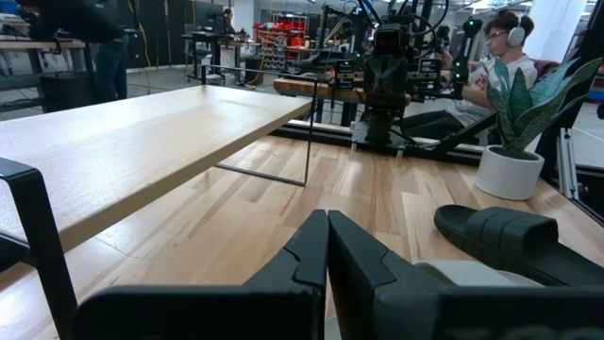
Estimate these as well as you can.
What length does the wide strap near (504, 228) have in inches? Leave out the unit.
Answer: 4.2
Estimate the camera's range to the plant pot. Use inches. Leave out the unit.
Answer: 21.2
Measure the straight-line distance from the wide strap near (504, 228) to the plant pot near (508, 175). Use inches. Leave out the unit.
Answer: 8.7
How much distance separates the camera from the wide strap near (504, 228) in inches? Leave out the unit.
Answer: 14.3
